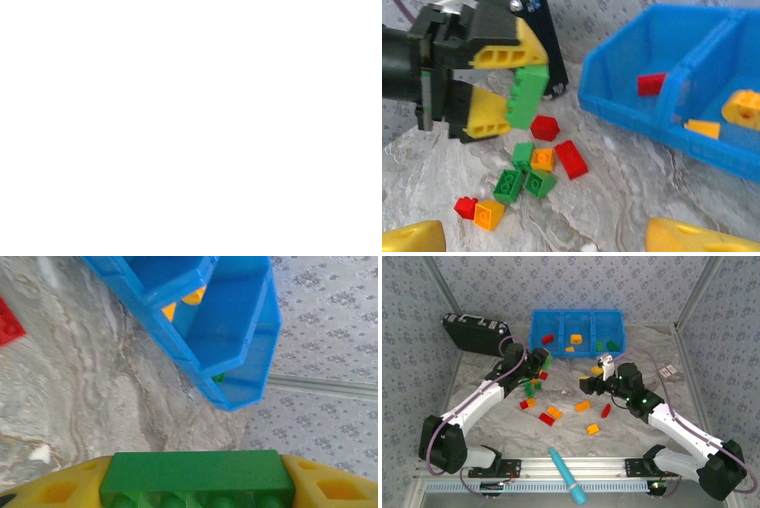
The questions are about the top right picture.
I need the offset from my fingertips to the green brick seen at column 526, row 97 along my own left/right, up/down and forward/back axes. Report lengths in mm. -> left 14 millimeters, up 2 millimeters, forward 146 millimeters
